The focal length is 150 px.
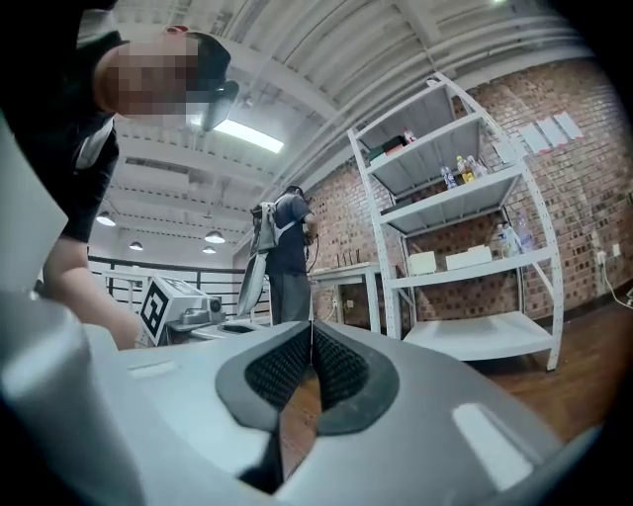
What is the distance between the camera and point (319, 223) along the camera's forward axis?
7.794ft

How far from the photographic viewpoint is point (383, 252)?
903mm

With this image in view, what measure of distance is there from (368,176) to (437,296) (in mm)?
1167

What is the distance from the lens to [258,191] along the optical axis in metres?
3.49

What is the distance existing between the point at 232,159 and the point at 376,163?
2.75 meters

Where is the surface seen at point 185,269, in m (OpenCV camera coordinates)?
(-1.983, 0.286, 1.849)

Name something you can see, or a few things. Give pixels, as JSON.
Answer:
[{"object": "person", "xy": [288, 258]}]

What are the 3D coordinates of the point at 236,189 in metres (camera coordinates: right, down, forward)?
(-1.920, -1.498, 3.256)

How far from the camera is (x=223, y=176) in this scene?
2.75 meters

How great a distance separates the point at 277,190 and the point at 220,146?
137.3 centimetres

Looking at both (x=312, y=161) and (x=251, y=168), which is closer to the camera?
(x=312, y=161)

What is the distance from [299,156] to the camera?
7.510 ft

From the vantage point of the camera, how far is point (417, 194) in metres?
1.27

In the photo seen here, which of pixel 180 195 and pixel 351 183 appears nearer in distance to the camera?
pixel 351 183

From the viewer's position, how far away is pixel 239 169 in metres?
2.54

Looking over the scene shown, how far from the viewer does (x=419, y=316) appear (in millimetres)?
1138

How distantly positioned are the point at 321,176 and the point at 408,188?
158.5 centimetres

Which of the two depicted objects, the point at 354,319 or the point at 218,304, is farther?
the point at 354,319
